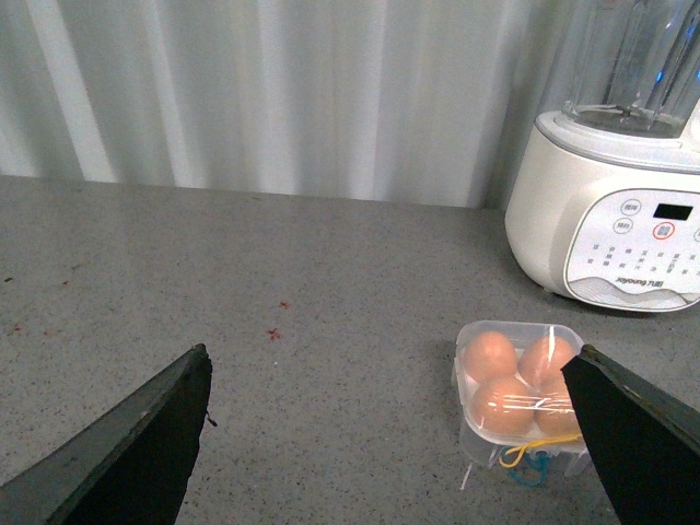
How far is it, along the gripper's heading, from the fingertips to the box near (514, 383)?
14.7 centimetres

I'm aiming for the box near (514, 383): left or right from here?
right

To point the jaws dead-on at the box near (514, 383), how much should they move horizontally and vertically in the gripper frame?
right 10.8 centimetres, then down 15.3 centimetres

